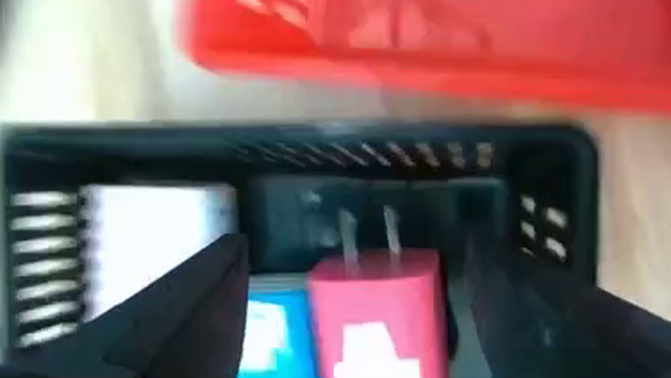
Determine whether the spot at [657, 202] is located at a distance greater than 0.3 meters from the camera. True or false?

False

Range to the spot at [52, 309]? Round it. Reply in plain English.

It's roughly 0.18 meters from the lens.

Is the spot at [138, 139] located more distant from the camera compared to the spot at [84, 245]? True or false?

False

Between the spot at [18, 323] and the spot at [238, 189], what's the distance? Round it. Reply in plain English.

Roughly 0.07 meters.

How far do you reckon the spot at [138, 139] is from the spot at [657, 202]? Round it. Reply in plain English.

approx 0.14 meters

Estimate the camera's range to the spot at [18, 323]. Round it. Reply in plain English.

Estimated at 0.16 meters.

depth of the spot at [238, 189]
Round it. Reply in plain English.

That's 0.18 meters.

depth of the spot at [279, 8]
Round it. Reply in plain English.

The camera is 0.16 meters from the spot at [279, 8].

